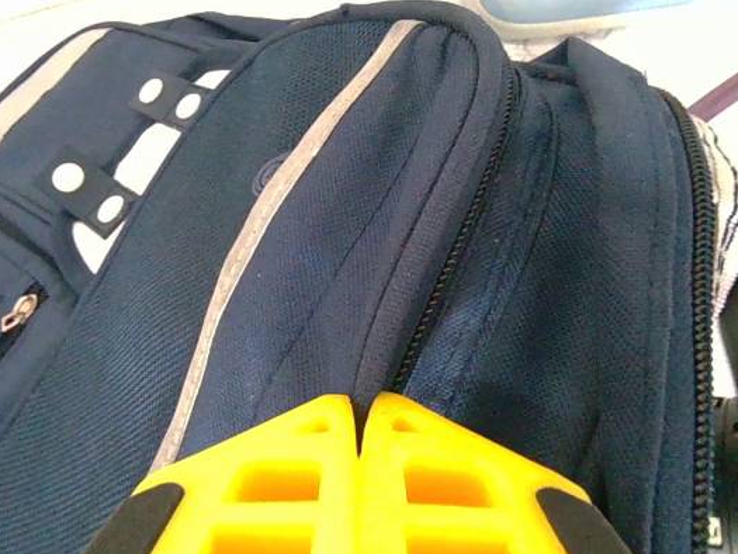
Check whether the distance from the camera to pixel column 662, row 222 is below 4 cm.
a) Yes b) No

b) No

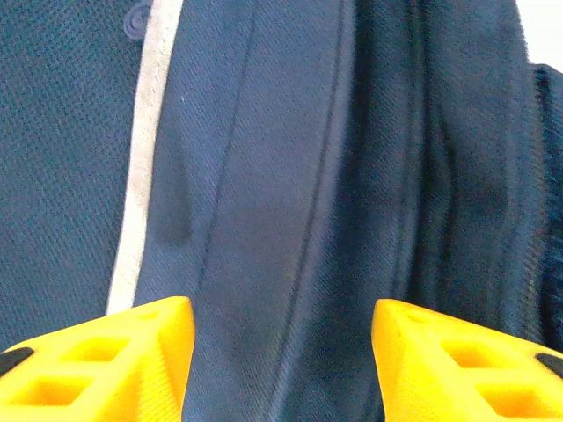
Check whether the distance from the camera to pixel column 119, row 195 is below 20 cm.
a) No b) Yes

b) Yes

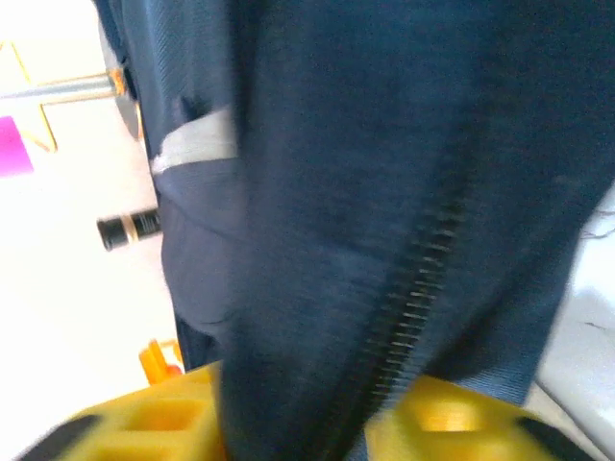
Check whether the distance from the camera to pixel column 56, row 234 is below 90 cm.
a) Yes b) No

a) Yes

